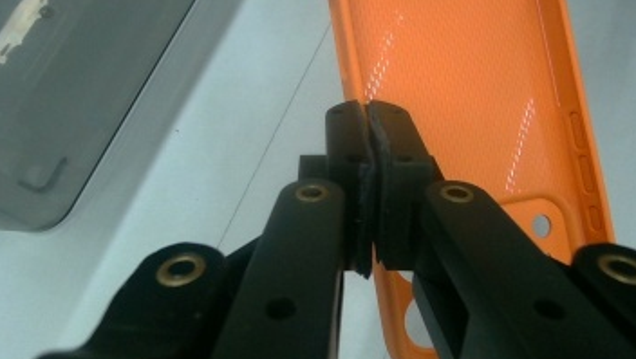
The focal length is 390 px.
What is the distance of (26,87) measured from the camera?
22.9 cm

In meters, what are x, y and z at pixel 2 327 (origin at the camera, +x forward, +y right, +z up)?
(0.200, -0.154, -0.072)

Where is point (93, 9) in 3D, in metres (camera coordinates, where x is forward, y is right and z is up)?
(0.236, -0.134, 0.101)

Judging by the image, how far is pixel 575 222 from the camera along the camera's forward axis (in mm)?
112

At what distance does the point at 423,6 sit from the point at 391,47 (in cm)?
1.7

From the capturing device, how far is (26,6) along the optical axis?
24.3 centimetres

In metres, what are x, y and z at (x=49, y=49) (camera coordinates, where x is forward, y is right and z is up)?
(0.233, -0.157, 0.076)

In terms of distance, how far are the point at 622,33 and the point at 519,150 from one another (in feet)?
0.470

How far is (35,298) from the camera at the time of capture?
0.659 feet

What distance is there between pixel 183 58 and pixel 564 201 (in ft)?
0.650

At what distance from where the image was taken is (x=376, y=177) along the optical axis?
85 mm

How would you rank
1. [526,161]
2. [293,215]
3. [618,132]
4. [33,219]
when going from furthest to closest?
[33,219] > [618,132] > [526,161] > [293,215]

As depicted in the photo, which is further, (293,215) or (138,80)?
(138,80)

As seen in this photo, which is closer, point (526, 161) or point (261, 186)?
point (526, 161)

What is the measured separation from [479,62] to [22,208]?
0.754 feet

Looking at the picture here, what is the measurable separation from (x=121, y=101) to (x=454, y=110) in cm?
18.1

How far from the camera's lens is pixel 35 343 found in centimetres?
19.6

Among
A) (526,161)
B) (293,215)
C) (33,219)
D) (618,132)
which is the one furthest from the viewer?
(33,219)

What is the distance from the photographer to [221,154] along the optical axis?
205 mm

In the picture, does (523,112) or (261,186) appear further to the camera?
(261,186)

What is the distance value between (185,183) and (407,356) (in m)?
0.145

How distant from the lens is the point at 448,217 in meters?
0.069

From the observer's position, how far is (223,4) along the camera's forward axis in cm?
22.6
